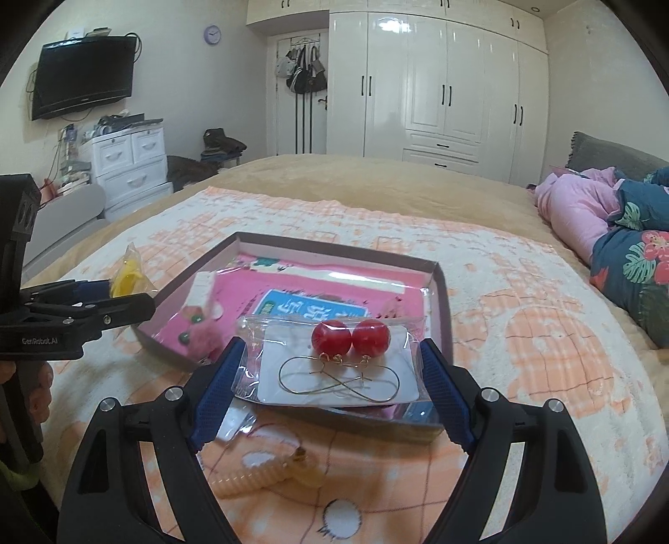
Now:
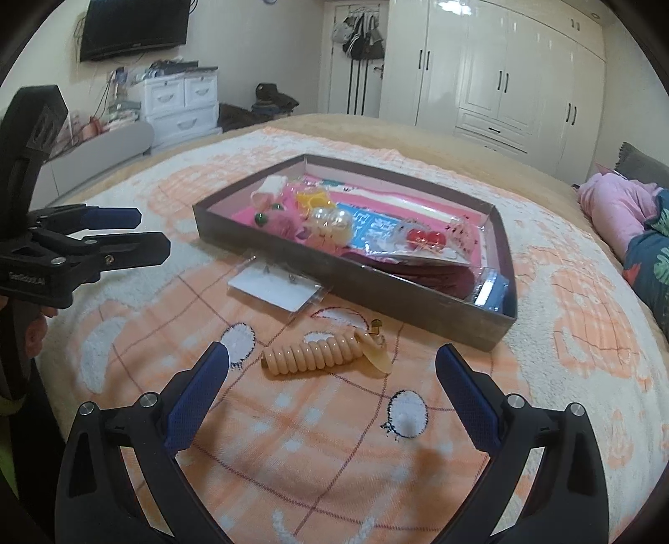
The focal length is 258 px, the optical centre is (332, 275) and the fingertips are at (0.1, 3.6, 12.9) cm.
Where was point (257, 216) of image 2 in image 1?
[182, 336]
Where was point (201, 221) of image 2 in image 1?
[138, 335]
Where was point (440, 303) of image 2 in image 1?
[368, 423]
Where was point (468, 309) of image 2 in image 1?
[395, 425]
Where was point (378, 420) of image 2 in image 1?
[314, 526]
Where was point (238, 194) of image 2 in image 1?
[170, 298]
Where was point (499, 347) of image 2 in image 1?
[437, 440]
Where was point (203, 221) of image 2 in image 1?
[140, 335]
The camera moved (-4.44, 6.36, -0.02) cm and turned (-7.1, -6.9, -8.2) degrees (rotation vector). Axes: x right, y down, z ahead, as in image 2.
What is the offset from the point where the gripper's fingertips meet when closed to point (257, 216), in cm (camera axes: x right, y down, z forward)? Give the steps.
Match in image 1: (182, 336)
Lens distortion: too large to triangulate
Estimated depth ≈ 22.5 cm
Right of the camera ≈ -6.8 cm
Down from the camera ≈ -5.4 cm
From the fingertips = (right, down, depth) - fingertips = (-6.8, -5.4, 22.5) - (0.1, 3.6, 12.9) = (-6.9, -9.0, 9.6) cm
Between the fingers? no
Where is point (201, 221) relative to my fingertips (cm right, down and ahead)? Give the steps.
Match in image 1: (138, 335)
Lens distortion: too large to triangulate
Estimated depth ≈ 23.0 cm
Right of the camera ≈ -13.0 cm
Down from the camera ≈ -5.3 cm
From the fingertips = (right, down, depth) - fingertips = (-13.0, -5.3, 23.0) - (0.1, 3.6, 12.9) = (-13.1, -8.9, 10.1) cm
Between the fingers? no
